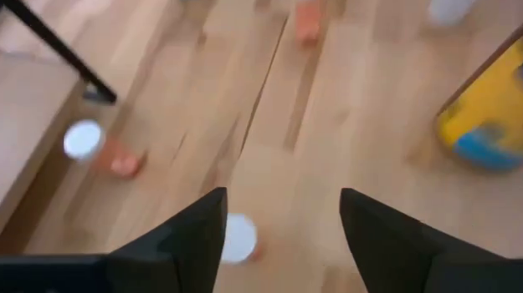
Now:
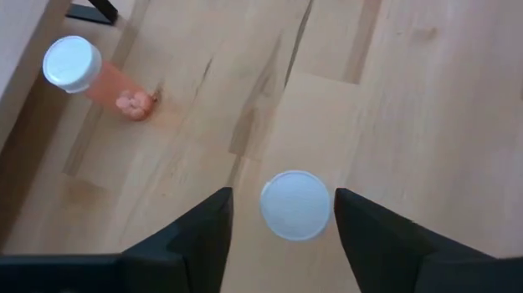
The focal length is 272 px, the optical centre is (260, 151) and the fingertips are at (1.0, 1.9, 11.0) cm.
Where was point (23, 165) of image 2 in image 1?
[27, 218]
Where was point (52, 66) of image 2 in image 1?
[69, 144]
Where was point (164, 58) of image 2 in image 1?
[151, 131]
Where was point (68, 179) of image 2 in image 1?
[65, 227]
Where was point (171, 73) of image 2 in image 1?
[155, 141]
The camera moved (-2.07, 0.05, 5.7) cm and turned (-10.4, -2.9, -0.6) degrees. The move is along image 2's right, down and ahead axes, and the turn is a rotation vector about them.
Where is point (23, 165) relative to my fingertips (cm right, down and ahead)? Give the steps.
In image 1: (27, 218)
Lens distortion: small
With the camera's turn undone = (27, 218) rotated by (10.4, 2.9, 0.6) degrees = (55, 164)
Parallax in x = 55 - 23 = 32 px
Pixels from centre = 55 - 260 = -205 px
Depth = (focal length · move right - pixels from centre · move ahead) / parallax = (272 · (-2.07) - (-205) · 5.7) / 32 = (-563.04 - (-1168.5)) / 32 = 605.46 / 32 = 18.9 cm
Right of the camera ≈ -16.7 cm
Down from the camera ≈ 1.0 cm
Offset = (right, down, depth) - fingertips = (-16.7, 1.0, 18.9) - (1.0, 1.9, 11.0) = (-17.7, -0.9, 7.9) cm
Between the fingers? no
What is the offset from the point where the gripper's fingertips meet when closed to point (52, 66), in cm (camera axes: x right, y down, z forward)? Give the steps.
In image 1: (69, 144)
Lens distortion: small
With the camera's turn undone = (69, 144) rotated by (10.4, 2.9, 0.6) degrees = (85, 93)
Parallax in x = 85 - 52 = 33 px
Pixels from centre = 85 - 260 = -175 px
Depth = (focal length · move right - pixels from centre · move ahead) / parallax = (272 · (-2.07) - (-175) · 5.7) / 33 = (-563.04 - (-997.5)) / 33 = 434.46 / 33 = 13.2 cm
Right of the camera ≈ -10.3 cm
Down from the camera ≈ -4.2 cm
Offset = (right, down, depth) - fingertips = (-10.3, -4.2, 13.2) - (1.0, 1.9, 11.0) = (-11.3, -6.1, 2.2) cm
Between the fingers? no
